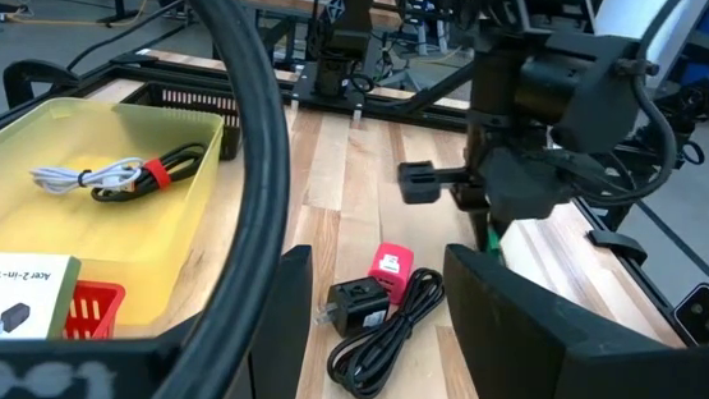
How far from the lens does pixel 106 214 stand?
1.285 ft

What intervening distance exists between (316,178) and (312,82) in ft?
0.97

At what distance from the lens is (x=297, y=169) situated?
20.86 inches

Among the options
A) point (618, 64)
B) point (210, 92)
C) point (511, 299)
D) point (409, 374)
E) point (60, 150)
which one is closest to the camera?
point (511, 299)

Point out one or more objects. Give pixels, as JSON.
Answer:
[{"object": "red tie", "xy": [160, 173]}, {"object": "coiled cord", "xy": [377, 353]}]

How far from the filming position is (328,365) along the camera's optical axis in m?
0.29

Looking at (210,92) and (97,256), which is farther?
(210,92)

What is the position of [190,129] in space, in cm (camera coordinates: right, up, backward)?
(-18.6, 7.9, -46.5)

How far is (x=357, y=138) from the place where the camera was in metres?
0.64

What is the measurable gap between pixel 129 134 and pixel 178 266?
21.5 cm

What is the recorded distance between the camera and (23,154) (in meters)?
0.39

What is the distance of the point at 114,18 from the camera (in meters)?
3.76

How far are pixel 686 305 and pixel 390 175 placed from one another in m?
0.34

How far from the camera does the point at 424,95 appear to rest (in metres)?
0.72

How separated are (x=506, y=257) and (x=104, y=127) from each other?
47.0 cm

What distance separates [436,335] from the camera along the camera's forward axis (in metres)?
0.34

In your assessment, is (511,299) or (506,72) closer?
(511,299)

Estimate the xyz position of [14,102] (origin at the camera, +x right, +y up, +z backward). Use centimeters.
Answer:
(-49.5, 14.0, -58.2)
